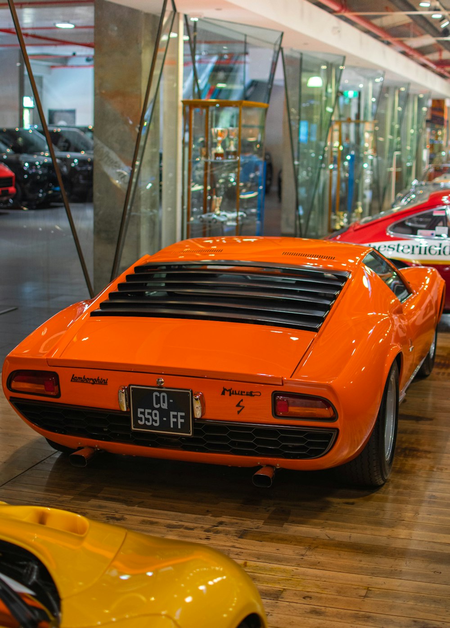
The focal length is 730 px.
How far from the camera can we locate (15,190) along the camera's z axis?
6219 millimetres

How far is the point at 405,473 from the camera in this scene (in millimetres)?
3609

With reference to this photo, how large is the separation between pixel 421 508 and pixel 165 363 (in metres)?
1.30

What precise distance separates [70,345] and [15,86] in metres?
3.78

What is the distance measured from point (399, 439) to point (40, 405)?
6.59 feet

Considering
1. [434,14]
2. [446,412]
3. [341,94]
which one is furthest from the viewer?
[341,94]

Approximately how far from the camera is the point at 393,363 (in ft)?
11.2

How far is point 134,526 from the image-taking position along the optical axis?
298 cm

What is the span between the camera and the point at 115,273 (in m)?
8.20

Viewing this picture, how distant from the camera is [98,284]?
8.34 meters

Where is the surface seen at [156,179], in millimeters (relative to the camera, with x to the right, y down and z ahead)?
(-826, -1615, 8836)

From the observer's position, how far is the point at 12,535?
164 cm

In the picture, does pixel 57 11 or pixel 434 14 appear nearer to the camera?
pixel 57 11

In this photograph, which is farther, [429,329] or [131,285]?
[429,329]

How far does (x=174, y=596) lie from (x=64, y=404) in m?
1.77

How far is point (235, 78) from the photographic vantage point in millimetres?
9820

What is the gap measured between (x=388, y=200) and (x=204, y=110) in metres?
14.0

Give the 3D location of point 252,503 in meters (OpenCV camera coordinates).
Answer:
(0.12, 0.83, 3.22)

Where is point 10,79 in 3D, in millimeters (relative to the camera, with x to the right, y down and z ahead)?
(-1800, -1964, 6148)

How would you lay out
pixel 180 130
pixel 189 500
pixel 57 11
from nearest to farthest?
pixel 189 500
pixel 57 11
pixel 180 130

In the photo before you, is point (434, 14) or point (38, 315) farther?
point (434, 14)

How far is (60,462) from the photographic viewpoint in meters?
3.71

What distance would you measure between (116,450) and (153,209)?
593 cm
